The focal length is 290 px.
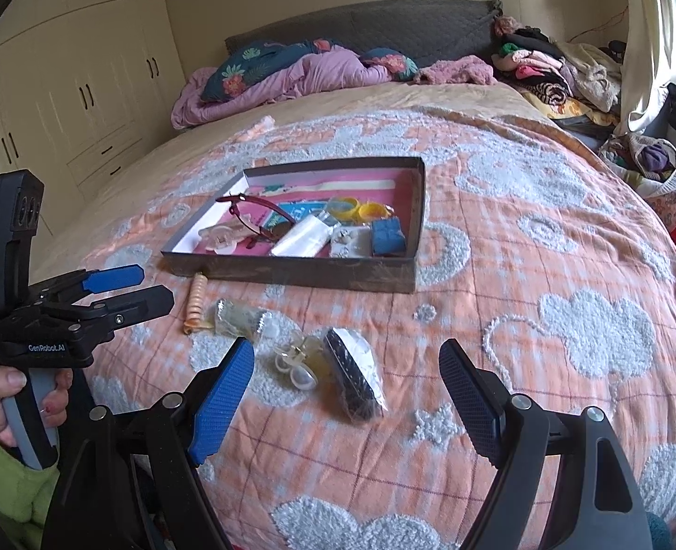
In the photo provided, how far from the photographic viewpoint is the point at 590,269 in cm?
21.3

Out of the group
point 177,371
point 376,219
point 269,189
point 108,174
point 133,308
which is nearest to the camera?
point 133,308

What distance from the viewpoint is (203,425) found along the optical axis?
7.1cm

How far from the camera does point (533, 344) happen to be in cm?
18.2

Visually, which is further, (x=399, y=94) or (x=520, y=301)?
(x=399, y=94)

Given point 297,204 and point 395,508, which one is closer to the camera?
point 395,508

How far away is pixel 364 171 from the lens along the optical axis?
0.408 m

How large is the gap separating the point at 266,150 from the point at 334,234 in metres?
0.444

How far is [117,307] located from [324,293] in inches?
7.22

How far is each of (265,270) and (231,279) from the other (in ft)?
0.184

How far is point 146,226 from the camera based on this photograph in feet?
1.575

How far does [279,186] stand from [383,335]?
32.9 centimetres

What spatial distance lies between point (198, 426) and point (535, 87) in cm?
173.1

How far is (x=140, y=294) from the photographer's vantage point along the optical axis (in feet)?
0.452

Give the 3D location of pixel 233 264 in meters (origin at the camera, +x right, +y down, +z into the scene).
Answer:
(-0.108, -0.010, 0.283)

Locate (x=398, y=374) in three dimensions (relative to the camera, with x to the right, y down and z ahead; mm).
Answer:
(44, 74, 201)

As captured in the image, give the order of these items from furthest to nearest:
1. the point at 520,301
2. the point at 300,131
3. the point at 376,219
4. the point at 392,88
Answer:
the point at 392,88 > the point at 300,131 > the point at 376,219 > the point at 520,301

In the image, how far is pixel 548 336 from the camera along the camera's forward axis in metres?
0.183

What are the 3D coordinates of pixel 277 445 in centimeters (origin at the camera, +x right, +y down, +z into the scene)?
(-4.4, 12.3, 17.9)

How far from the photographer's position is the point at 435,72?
3.613 feet

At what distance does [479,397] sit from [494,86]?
4.878ft

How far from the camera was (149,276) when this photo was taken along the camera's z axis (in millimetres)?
339

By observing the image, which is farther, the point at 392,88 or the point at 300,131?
the point at 392,88
